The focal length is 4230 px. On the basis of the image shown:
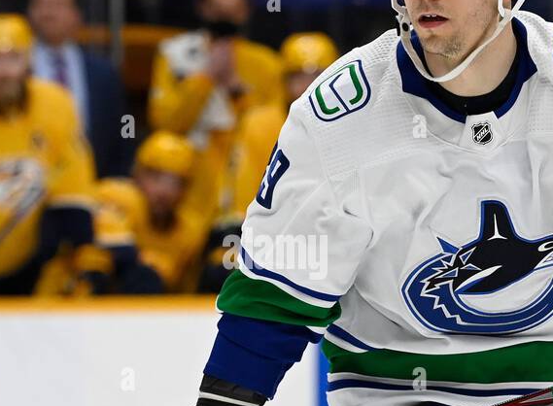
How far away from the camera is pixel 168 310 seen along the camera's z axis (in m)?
11.1

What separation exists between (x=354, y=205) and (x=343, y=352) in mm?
360

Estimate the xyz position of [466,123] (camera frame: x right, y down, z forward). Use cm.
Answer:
(24, -10, 541)

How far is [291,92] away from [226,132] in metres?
0.52

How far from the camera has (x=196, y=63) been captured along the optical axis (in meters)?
12.5

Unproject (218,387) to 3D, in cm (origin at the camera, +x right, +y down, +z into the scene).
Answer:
(-8, 25, 566)

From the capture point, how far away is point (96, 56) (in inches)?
487

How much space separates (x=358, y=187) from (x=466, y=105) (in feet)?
0.57

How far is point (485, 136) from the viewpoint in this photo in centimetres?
541

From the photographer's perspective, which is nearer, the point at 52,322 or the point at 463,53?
the point at 463,53

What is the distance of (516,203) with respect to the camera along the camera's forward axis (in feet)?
17.8

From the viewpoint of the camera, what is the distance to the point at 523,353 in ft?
18.3

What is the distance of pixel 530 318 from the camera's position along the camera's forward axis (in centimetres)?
551

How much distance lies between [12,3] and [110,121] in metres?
0.45

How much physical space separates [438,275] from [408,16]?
1.10 ft

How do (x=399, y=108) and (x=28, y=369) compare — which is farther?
(x=28, y=369)

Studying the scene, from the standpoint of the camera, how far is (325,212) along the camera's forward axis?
541 cm

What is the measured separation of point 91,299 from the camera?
1109 cm

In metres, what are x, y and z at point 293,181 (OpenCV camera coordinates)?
(0.02, -0.03, 5.48)

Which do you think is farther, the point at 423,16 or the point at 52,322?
the point at 52,322

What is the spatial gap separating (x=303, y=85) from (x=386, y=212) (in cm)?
624
